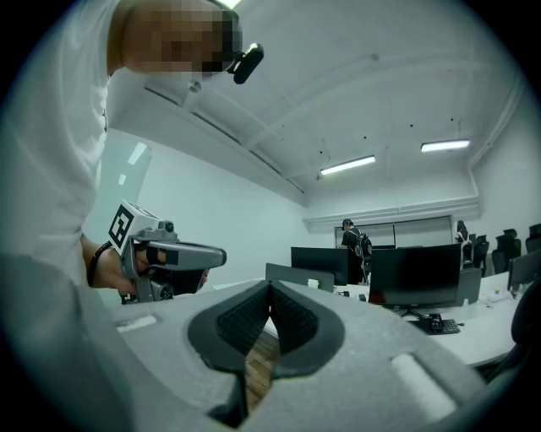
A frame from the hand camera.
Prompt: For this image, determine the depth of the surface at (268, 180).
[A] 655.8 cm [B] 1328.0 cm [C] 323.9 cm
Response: C

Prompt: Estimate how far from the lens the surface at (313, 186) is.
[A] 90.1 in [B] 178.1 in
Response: B

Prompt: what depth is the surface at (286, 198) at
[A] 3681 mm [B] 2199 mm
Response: A

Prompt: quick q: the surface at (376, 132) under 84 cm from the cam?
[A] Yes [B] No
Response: B

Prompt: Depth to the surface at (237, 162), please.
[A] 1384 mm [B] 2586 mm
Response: B

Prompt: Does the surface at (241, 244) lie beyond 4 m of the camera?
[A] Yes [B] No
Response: B

